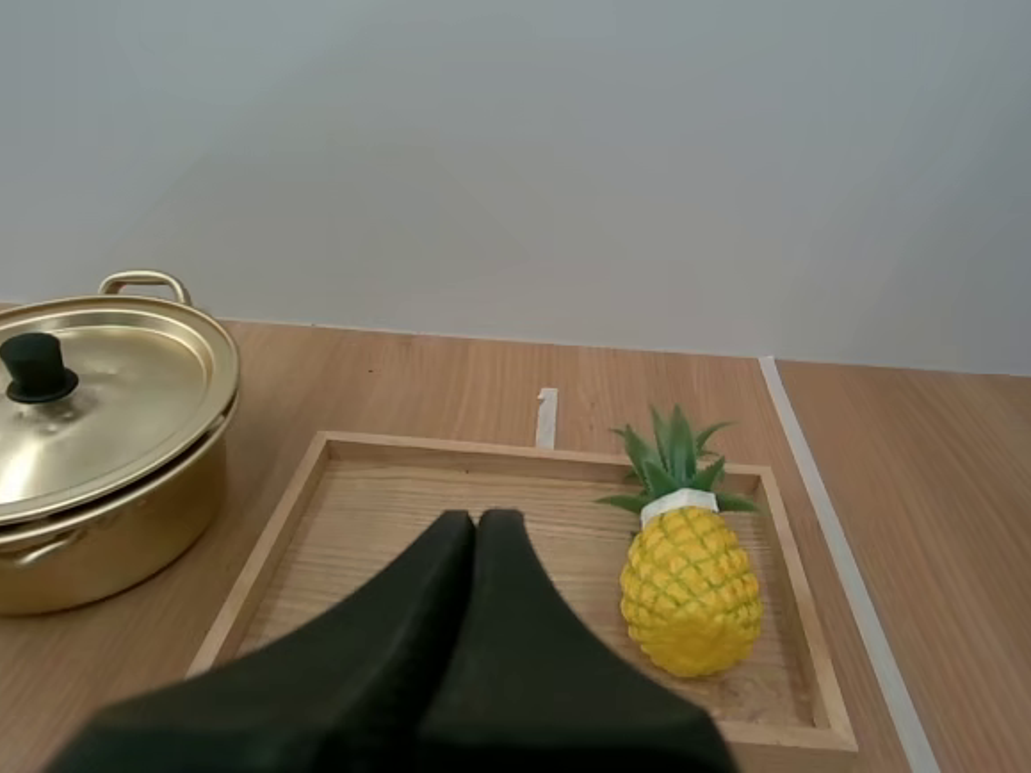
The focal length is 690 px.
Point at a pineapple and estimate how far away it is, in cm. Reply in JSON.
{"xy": [690, 586], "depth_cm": 27.0}
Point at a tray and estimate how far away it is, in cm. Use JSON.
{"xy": [365, 492], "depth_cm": 37.9}
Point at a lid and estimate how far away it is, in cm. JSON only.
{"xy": [104, 385], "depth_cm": 33.3}
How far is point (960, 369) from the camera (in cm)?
53.5
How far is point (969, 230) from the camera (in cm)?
47.5
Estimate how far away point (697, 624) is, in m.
0.266
